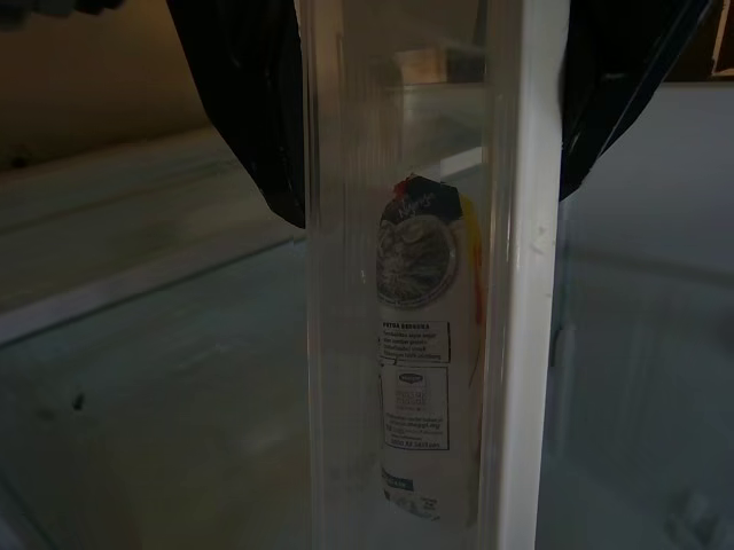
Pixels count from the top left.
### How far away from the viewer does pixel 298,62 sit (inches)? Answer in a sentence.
It's about 3.0 in away.

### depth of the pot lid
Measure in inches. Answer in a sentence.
I'd need a view that shows the pot lid, and this one doesn't.

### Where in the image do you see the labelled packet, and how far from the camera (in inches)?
423,345, 4.2 in

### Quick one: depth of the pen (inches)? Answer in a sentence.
The camera can't see the pen from here.

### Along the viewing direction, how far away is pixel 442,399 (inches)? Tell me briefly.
Maybe 4.2 in.

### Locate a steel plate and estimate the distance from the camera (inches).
I don't see any steel plate in this image.

